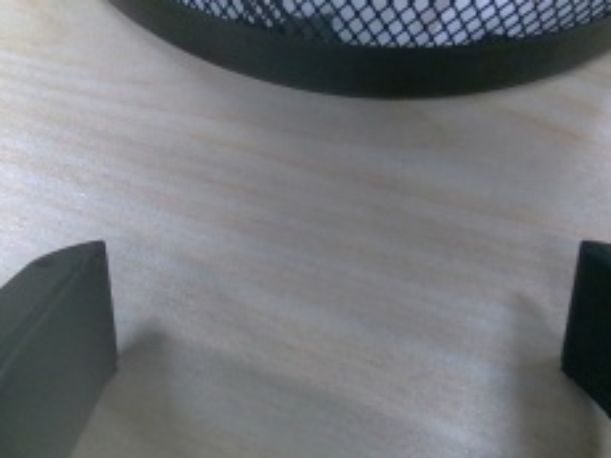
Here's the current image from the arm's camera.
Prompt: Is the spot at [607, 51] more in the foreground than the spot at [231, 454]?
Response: Nope

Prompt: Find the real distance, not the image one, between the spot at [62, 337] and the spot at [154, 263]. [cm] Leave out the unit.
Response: 4.0

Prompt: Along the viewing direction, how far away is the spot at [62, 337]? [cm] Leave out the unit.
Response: 7.4

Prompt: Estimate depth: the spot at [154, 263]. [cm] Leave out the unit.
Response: 11.3

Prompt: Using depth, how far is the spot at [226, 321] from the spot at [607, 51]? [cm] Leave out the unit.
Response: 11.5

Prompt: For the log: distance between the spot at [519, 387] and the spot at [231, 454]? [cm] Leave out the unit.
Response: 5.2

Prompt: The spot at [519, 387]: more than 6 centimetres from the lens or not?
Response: Yep

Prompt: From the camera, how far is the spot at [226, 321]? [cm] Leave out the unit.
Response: 10.8

